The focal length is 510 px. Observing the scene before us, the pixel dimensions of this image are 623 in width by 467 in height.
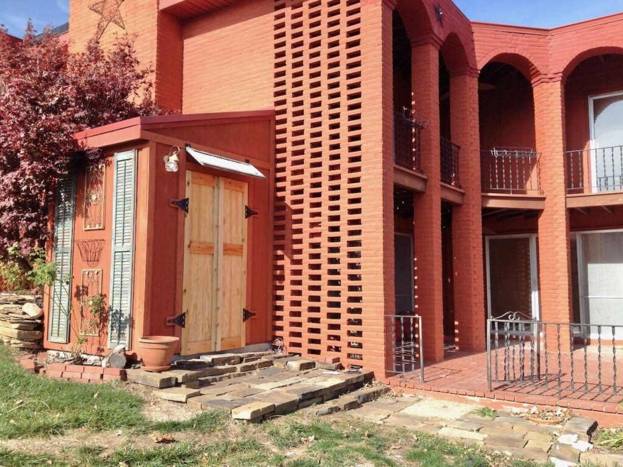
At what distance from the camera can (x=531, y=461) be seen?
14.6 ft

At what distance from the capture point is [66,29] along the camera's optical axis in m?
13.1

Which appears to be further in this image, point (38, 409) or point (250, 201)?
point (250, 201)

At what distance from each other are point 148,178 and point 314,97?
3.12 metres

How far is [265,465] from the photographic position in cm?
408

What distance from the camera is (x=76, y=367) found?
6164mm

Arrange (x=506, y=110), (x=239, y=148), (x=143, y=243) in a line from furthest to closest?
(x=506, y=110), (x=239, y=148), (x=143, y=243)

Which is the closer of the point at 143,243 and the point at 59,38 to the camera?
the point at 143,243

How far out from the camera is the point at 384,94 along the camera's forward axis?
7.54 m

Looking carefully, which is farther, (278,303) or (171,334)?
(278,303)

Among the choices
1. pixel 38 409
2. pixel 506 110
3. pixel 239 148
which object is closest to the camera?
pixel 38 409

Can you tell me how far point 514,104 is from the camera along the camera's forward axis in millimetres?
12196

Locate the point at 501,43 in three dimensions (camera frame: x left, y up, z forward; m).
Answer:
(-3.96, 3.98, 10.55)

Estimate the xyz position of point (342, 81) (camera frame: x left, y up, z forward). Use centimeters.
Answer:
(-49, 236, 783)

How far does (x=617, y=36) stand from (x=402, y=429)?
925cm

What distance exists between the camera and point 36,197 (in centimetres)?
776

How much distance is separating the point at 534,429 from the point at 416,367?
2.86 meters

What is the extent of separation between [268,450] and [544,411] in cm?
342

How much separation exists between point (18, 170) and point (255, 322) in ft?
13.6

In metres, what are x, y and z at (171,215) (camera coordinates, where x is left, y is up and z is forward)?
(1.89, 0.25, 6.81)

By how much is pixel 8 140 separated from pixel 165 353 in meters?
4.09

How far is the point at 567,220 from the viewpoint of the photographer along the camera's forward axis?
1047 cm

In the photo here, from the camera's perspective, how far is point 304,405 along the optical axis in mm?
5777
